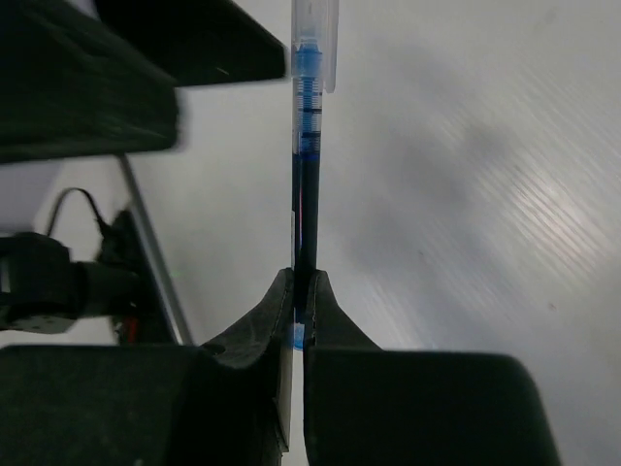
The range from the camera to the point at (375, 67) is 0.282 m.
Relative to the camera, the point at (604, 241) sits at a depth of 0.189 m.
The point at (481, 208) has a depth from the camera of 0.226 m.
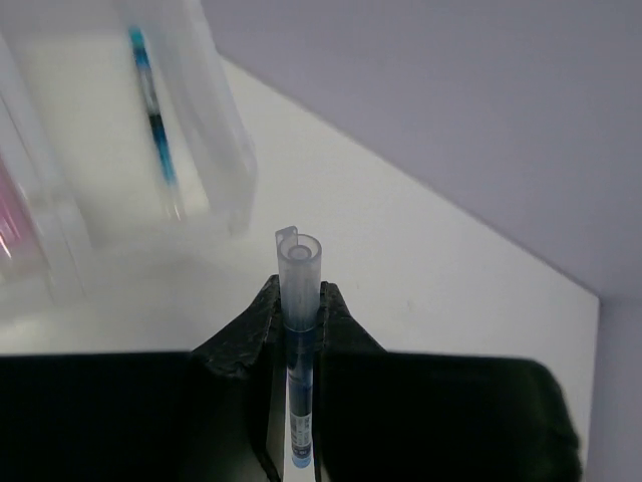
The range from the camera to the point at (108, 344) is 0.275 m.
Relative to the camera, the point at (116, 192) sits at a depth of 0.281 m.
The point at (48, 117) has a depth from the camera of 0.256 m.
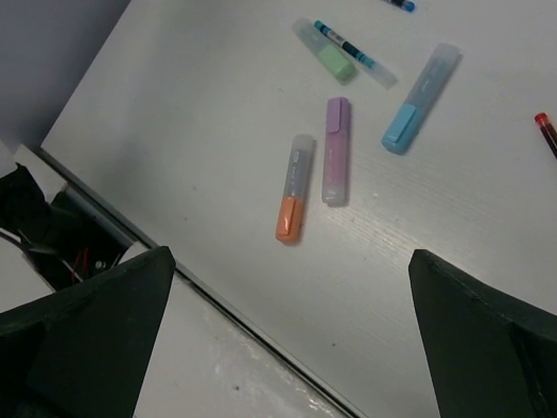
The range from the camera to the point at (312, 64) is 0.488 m.
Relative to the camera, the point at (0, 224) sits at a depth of 0.486 m.
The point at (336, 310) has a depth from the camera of 0.381 m.
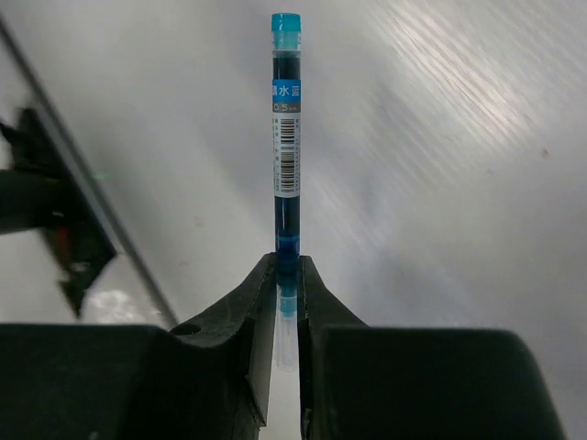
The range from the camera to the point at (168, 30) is 0.278 m.
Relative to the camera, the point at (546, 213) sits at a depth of 0.163 m.
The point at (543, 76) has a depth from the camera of 0.158 m.
